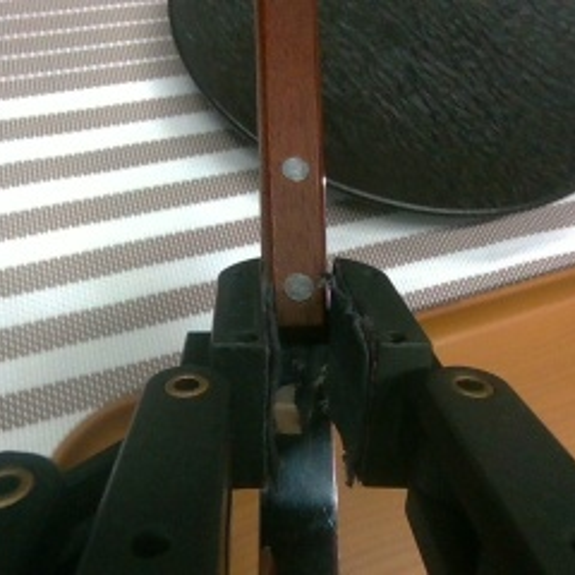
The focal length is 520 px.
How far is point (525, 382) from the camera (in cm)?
17.9
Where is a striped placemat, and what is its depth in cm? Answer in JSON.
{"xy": [56, 209], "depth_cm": 19.3}
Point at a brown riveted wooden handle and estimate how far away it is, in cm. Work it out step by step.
Location: (293, 202)
Opposite edges: (261, 165), (321, 163)
Apparent span = sqrt((321 - 261)^2 + (165 - 163)^2) = 60 px
True span: about 1.1 cm
Distance = focal length * true span / apparent span = 520 * 1.1 / 60 = 9.5 cm
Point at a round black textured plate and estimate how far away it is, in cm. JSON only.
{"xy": [480, 89], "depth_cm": 23.3}
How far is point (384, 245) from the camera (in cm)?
20.1
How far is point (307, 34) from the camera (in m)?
0.10
